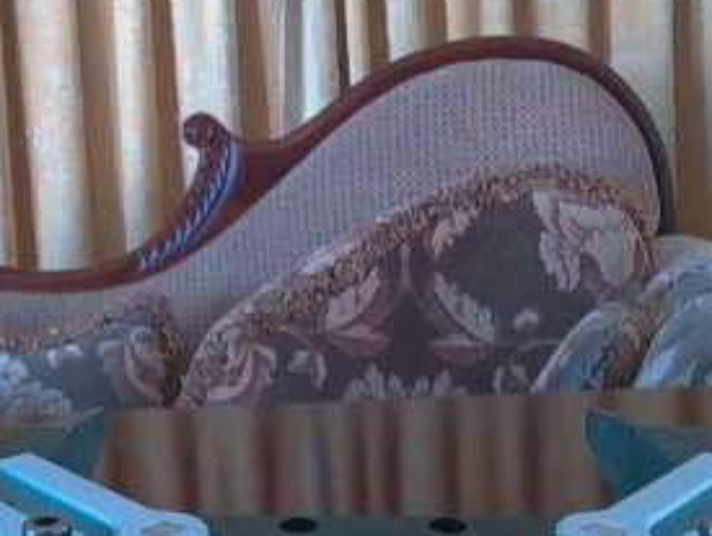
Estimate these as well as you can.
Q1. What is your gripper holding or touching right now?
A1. Nothing.

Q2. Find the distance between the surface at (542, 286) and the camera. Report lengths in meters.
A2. 1.50 metres

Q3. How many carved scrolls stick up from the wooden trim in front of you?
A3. There is one carved scroll.

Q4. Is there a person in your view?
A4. No, nobody is visible.

